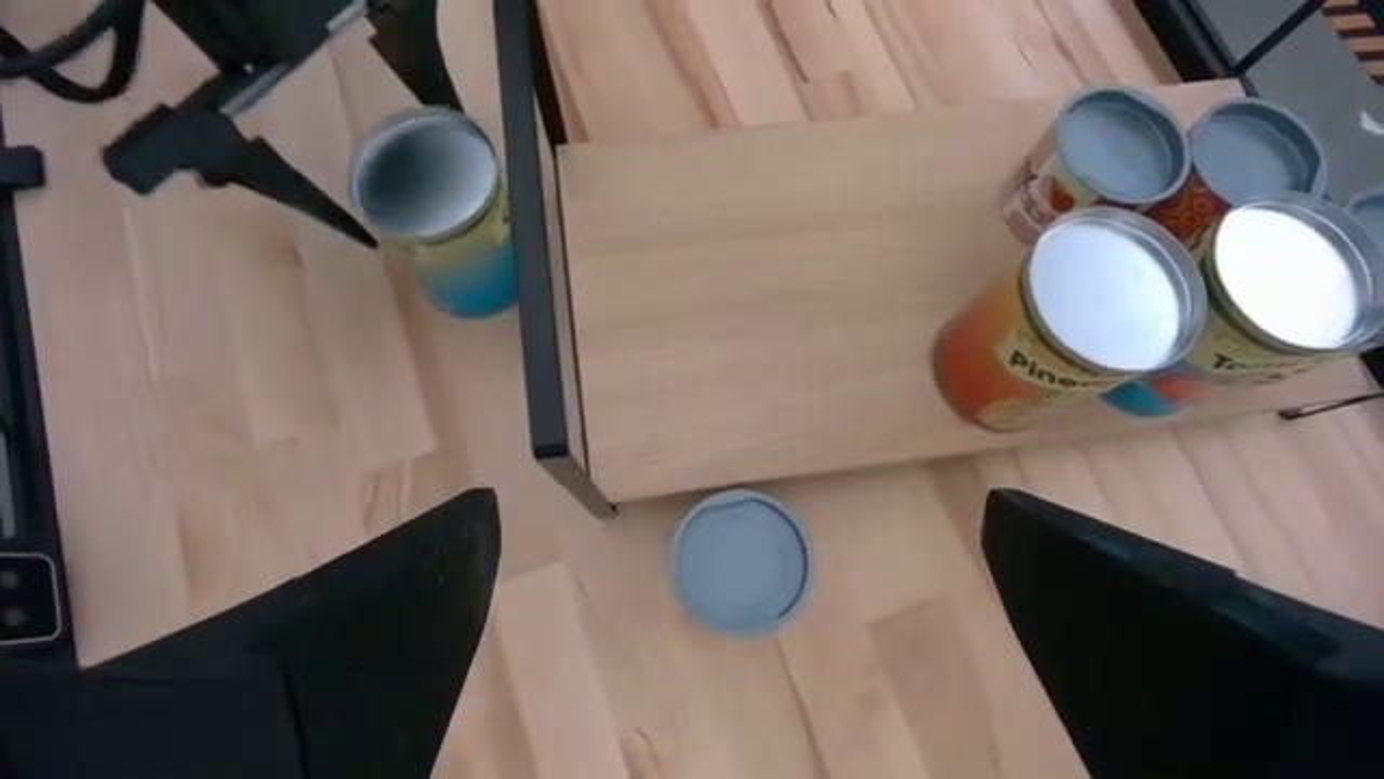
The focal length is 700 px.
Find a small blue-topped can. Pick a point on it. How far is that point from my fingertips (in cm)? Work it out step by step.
Where the fingertips would meet: at (755, 511), depth: about 10.9 cm
Small blue-topped can: at (740, 559), depth: about 32.4 cm
Ahead = object depth - fingertip depth = 32.4 - 10.9 = 21.5 cm
Right of the fingertips: about 1.4 cm
Down from the fingertips: about 5.9 cm
Straight-line distance = sqrt(ahead^2 + right^2 + down^2) = sqrt(21.5^2 + 1.4^2 + 5.9^2) = 22.3 cm
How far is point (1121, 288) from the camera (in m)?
0.266
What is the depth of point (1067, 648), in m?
0.087
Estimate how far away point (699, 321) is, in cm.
36.3
